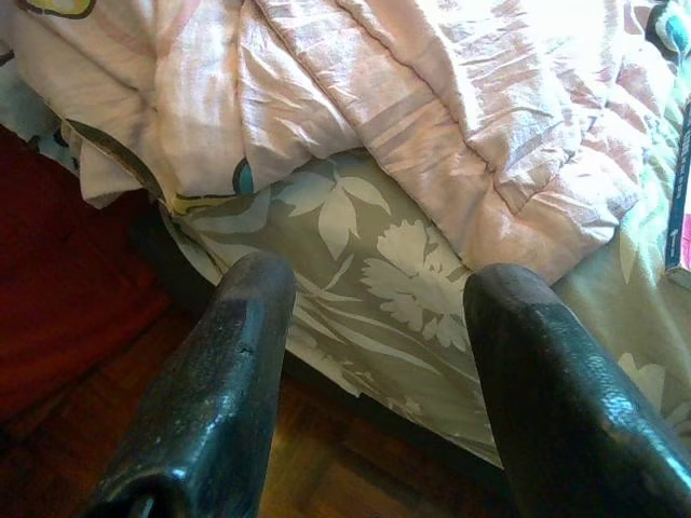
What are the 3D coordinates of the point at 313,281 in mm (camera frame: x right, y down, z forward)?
(-27, 17, 346)

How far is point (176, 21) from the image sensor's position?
276 millimetres

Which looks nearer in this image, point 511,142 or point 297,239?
point 511,142

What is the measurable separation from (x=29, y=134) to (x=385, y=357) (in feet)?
1.134

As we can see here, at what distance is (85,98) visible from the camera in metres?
0.297

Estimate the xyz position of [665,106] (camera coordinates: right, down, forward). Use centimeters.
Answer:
(25.1, -12.2, 34.1)

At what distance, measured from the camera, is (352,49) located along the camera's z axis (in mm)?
284

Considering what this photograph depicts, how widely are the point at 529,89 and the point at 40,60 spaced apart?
0.329 meters

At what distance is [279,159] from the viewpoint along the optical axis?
28.1 cm

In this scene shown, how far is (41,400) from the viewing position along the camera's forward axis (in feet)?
1.978

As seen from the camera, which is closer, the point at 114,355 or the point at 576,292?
the point at 576,292

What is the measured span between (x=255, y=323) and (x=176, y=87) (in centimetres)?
24.6

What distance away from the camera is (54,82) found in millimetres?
297

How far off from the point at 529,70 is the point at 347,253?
0.171 m

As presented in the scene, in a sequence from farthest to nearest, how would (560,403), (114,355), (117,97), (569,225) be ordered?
(114,355), (117,97), (569,225), (560,403)

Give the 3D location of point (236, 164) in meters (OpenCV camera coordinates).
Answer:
(-0.070, -0.061, 0.277)

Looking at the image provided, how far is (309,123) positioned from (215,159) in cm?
6.3

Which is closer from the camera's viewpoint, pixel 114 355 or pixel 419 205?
pixel 419 205

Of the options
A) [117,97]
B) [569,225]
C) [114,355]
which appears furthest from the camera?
[114,355]

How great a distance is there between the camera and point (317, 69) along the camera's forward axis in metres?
0.277

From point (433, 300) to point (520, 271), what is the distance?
0.692 ft

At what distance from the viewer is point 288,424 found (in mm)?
610

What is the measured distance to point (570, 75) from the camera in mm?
306
